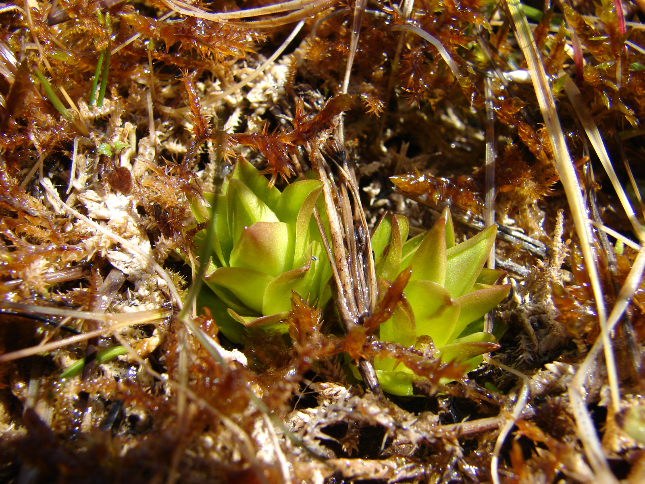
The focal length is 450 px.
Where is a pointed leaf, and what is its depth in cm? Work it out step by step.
Location: (299, 212)
Edges: (295, 266), (302, 180)
Size in the image = sqrt((302 - 295)^2 + (266 - 180)^2) = 86 px
Physical size: about 1.0 cm
Depth = focal length * physical size / size in the image = 450 * 1.0 / 86 = 5.2 cm
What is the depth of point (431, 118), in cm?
7.4
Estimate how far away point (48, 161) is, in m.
0.06
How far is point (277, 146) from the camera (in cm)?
5.8
